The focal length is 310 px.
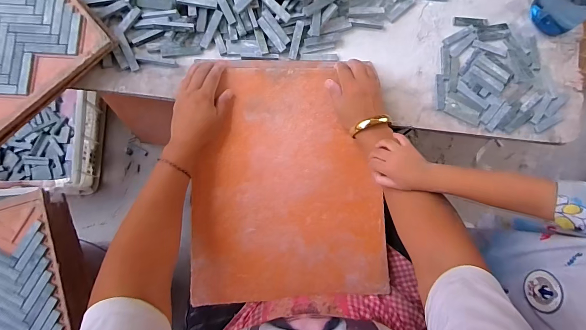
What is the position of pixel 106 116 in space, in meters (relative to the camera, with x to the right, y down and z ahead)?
(-0.579, -0.152, 0.976)

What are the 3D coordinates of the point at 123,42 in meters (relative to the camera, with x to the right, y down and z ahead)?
(-0.281, -0.203, 0.521)

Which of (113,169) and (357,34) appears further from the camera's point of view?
(113,169)

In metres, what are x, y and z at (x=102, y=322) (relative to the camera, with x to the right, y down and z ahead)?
(-0.180, 0.148, 0.296)

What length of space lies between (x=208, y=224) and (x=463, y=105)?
476 mm

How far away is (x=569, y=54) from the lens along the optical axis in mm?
596

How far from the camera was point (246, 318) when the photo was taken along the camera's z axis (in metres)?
0.450

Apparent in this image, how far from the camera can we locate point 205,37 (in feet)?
1.785

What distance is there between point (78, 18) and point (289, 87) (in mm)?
336

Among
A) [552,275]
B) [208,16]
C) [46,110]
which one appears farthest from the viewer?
[46,110]

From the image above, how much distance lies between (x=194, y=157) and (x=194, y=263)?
0.159m

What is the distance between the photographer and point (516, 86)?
56.7cm

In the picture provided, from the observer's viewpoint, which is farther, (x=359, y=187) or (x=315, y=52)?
(x=315, y=52)

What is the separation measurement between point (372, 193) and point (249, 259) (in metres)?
0.217

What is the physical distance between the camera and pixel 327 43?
55.5 cm

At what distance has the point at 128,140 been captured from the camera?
97.0 centimetres

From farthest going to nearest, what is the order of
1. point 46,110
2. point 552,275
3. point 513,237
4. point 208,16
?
point 46,110 → point 208,16 → point 513,237 → point 552,275

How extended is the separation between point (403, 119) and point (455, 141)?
0.619 meters

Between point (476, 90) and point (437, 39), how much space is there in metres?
0.116

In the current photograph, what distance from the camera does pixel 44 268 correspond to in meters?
0.492

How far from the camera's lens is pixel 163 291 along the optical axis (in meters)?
0.364

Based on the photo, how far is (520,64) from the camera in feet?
1.892
